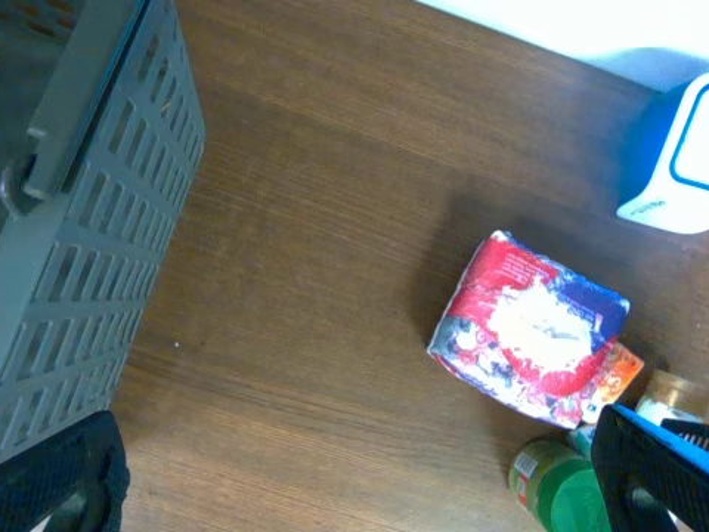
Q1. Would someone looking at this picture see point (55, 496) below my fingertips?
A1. Yes.

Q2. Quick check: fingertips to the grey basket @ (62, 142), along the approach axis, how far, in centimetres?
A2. It's 10.9 cm.

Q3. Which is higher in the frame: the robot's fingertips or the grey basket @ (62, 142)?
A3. The grey basket @ (62, 142) is higher in the frame.

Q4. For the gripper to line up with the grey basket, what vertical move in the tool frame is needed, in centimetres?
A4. 3.6 cm up relative to the gripper axis.

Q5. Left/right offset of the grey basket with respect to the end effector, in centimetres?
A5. It comes to 11.2 cm to the left.

